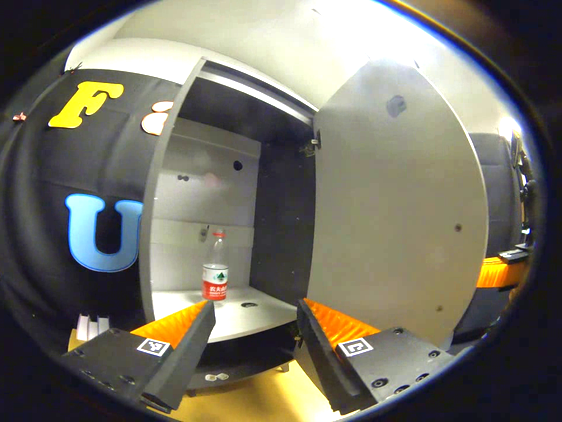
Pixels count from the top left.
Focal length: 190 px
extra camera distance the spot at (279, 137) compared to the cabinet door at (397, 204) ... 29 centimetres
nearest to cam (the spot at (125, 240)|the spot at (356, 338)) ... the spot at (356, 338)
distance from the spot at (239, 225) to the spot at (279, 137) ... 36 centimetres
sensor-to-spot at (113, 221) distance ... 44 centimetres
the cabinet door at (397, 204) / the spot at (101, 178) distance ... 83 centimetres
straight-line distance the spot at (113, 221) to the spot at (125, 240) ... 8 centimetres
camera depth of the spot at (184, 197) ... 49 centimetres
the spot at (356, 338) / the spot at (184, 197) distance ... 54 centimetres
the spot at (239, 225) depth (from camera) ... 60 centimetres
